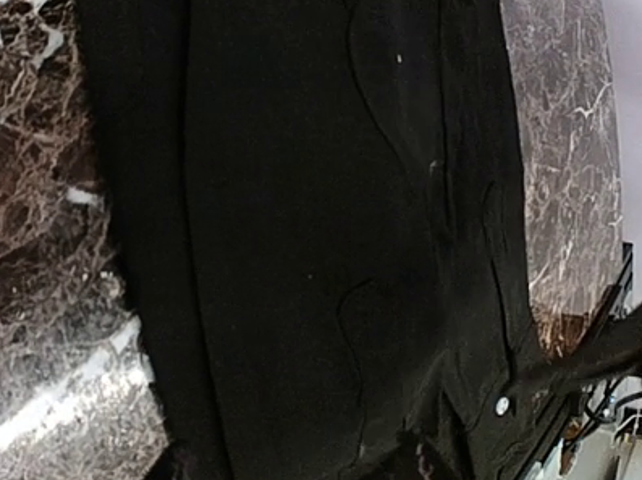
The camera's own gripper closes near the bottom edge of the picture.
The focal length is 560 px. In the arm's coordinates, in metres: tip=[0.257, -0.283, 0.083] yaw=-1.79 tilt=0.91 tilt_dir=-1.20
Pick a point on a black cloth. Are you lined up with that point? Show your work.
Black cloth: at (293, 50)
Where the gripper would land if lowered vertically: (111, 373)
Error right in the picture ≈ 0.066 m
Error up in the picture ≈ 0.098 m
Picture right, in the arm's axes = (cos(yaw), sin(yaw)) = (cos(-1.79), sin(-1.79)) = (-0.217, -0.976)
Picture up, in the arm's axes = (-sin(yaw), cos(yaw)) = (0.976, -0.217)
Move = error right × picture right + error up × picture up = 0.066 × (-0.217, -0.976) + 0.098 × (0.976, -0.217) = (0.081, -0.086) m
Target = tip + move = (0.257, -0.283) + (0.081, -0.086) = (0.338, -0.369) m
Length of the move = √(0.081² + (-0.086)²) = 0.118 m
Lined up (within 0.02 m)? 0.118 ≥ 0.02, so no
